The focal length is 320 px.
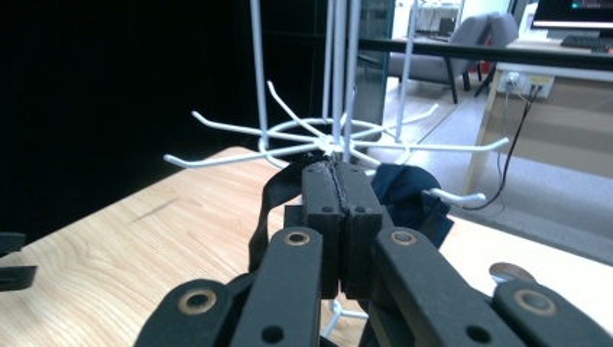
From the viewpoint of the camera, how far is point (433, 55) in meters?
0.98

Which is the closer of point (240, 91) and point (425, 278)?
point (425, 278)

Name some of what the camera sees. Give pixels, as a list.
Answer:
- black strap [262,217]

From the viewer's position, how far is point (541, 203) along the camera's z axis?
1.59 metres

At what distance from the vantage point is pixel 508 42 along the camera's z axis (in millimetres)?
2833

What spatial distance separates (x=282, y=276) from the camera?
0.06 m

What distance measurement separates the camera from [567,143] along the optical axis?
3.917 ft

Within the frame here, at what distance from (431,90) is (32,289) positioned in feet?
11.79

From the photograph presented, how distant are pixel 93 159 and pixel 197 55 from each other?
0.55 m

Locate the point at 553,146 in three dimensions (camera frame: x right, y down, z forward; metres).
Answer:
(0.969, -0.104, 1.222)

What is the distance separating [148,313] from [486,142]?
4.683 ft

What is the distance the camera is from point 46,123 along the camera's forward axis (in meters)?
0.89

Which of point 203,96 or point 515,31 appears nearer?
point 203,96

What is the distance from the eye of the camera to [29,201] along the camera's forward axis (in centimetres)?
91.3

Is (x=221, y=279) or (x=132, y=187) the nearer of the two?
(x=221, y=279)

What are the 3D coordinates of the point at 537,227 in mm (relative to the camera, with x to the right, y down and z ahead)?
(1059, 250, 1428)

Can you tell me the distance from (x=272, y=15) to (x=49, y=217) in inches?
43.40

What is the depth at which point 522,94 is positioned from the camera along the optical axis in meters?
1.19
